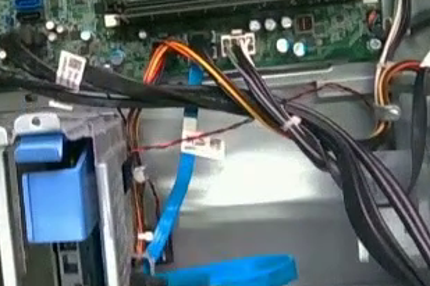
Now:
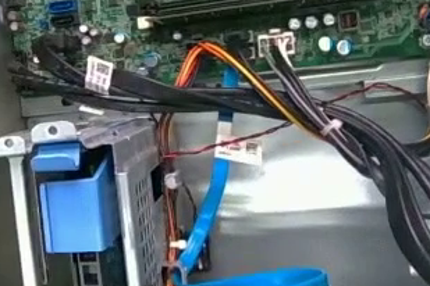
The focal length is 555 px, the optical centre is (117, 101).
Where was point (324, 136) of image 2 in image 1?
[285, 132]
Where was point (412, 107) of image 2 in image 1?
[359, 106]
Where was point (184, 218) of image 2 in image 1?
[148, 211]
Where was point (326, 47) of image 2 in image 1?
[283, 49]
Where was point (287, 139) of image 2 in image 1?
[247, 135]
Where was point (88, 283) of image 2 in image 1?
[67, 272]
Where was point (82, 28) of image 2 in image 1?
[49, 25]
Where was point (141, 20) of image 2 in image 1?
[108, 18]
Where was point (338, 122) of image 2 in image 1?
[297, 119]
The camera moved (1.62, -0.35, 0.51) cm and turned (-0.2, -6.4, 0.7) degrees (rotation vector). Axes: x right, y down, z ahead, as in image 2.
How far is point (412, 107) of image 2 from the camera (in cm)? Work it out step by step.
Match in image 1: (359, 106)
Lens distortion: small
Without the rotation = (359, 106) rotated by (0.2, 6.4, -0.7) degrees = (437, 101)
Disparity in x = 437 − 412 = 25 px
Pixels from centre = 437 − 117 = 320 px
Depth = (focal length × move right − pixels from centre × move ahead) / disparity = (555 × 1.62 − 320 × 0.51) / 25 = (899.1 − 163.2) / 25 = 735.9 / 25 = 29.4 cm
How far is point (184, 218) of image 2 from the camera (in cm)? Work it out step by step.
Match in image 1: (148, 211)
Lens distortion: small
Without the rotation = (148, 211) rotated by (0.2, 6.4, -0.7) degrees = (212, 210)
Disparity in x = 212 − 184 = 28 px
Pixels from centre = 212 − 117 = 95 px
Depth = (focal length × move right − pixels from centre × move ahead) / disparity = (555 × 1.62 − 95 × 0.51) / 28 = (899.1 − 48.45) / 28 = 850.65 / 28 = 30.4 cm
